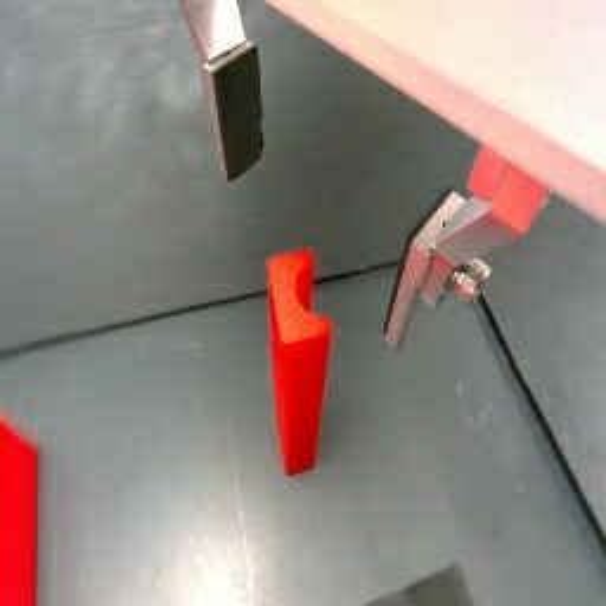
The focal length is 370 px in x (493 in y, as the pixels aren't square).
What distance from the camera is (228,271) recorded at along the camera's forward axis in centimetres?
34.3

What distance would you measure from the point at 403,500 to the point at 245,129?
23.8cm

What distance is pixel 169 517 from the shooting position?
27.0 centimetres

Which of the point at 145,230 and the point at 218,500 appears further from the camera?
the point at 145,230

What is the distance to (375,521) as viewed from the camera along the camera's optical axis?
0.892 ft

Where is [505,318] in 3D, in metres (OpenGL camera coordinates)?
(0.192, -0.010, -0.335)

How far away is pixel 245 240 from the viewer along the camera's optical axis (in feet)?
1.12

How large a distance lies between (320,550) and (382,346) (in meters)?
0.14

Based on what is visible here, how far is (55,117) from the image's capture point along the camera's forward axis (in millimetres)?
298

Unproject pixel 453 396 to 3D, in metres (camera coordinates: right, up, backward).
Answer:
(0.136, -0.060, -0.317)

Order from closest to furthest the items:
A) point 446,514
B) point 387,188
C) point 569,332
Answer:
point 446,514
point 569,332
point 387,188

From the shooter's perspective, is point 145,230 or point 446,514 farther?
point 145,230

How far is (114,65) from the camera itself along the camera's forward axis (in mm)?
299

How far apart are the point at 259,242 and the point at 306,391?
17.1 centimetres

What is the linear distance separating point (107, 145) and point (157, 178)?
0.143ft

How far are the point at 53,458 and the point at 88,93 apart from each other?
0.727ft

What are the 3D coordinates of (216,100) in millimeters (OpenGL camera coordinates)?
(-26, 51, -122)

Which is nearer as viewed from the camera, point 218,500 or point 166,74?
point 218,500

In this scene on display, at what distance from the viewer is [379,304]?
35.9cm

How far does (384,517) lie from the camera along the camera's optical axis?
273 millimetres

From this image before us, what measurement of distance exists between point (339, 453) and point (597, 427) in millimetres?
194

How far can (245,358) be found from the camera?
330 millimetres

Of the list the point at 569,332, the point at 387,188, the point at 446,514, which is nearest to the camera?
the point at 446,514
